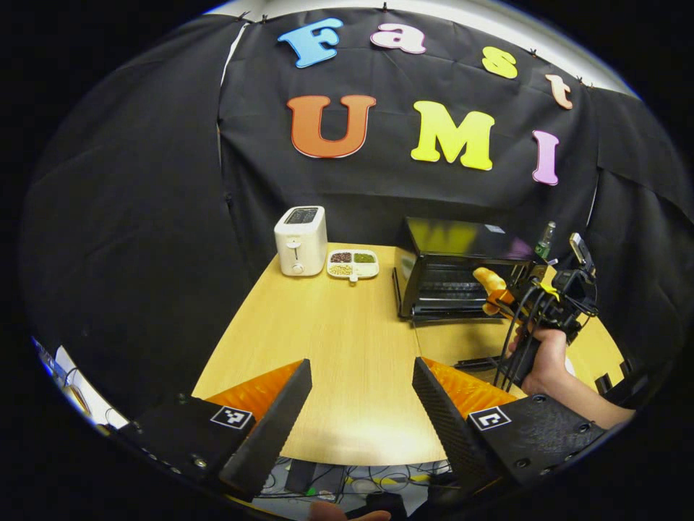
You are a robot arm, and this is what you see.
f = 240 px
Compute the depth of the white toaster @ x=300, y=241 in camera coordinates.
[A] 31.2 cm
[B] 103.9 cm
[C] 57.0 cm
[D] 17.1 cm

[C] 57.0 cm

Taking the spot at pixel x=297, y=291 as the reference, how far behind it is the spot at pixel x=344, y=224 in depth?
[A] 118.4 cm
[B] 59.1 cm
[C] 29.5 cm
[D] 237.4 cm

[C] 29.5 cm

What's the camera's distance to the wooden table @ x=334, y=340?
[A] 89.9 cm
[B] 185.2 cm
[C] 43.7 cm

[C] 43.7 cm

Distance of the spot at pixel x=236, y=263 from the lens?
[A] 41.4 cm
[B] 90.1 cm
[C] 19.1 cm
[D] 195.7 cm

[B] 90.1 cm

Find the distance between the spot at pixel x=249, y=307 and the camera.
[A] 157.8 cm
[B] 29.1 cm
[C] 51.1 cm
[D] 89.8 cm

[C] 51.1 cm

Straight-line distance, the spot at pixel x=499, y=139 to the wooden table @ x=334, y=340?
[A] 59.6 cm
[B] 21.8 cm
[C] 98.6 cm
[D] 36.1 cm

[C] 98.6 cm

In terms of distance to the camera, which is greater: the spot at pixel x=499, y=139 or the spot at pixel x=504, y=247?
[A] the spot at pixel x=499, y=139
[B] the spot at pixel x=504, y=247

[A] the spot at pixel x=499, y=139

